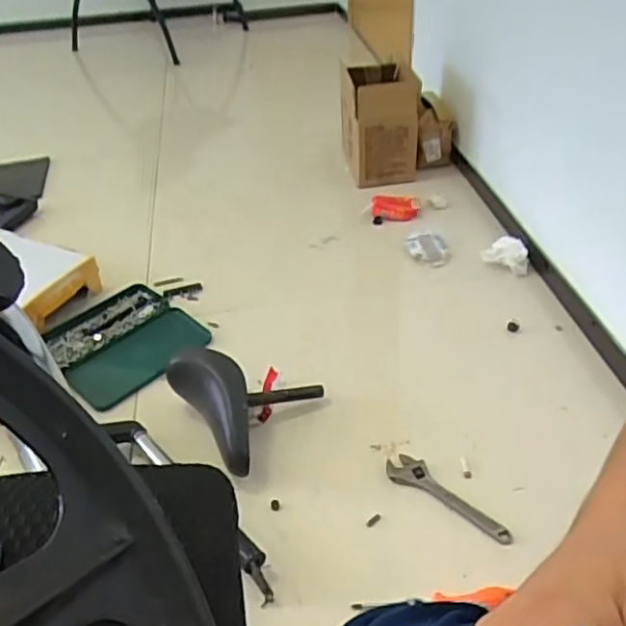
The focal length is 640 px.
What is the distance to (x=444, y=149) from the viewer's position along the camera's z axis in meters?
1.676

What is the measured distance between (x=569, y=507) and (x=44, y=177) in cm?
158.2

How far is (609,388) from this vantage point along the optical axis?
102.9 cm

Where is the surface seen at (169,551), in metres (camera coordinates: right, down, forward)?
(-0.074, 0.122, 0.328)

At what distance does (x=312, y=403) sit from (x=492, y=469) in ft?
0.971

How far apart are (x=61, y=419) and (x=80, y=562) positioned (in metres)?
0.070

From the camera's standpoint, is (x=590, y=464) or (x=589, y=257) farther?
(x=589, y=257)

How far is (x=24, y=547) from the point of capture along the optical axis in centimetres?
36.5

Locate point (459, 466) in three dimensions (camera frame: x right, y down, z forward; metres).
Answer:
(0.213, 0.223, 0.931)

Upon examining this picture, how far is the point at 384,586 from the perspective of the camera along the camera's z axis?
0.797 metres

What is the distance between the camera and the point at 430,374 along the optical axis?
109.8 cm

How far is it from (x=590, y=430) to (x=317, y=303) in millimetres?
560

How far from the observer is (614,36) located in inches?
25.45

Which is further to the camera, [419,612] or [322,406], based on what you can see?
[322,406]

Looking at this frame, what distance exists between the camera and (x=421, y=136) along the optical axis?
1.573 m

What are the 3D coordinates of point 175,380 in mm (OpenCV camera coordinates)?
(-220, 109, 1029)

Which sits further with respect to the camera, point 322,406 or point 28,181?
point 28,181

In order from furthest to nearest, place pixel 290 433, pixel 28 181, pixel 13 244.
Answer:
pixel 28 181 > pixel 13 244 > pixel 290 433

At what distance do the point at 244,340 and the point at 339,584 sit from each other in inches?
21.52

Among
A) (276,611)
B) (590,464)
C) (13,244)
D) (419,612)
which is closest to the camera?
(419,612)

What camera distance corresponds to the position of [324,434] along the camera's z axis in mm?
1008

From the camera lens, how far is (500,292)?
4.110ft

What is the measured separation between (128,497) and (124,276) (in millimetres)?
1289
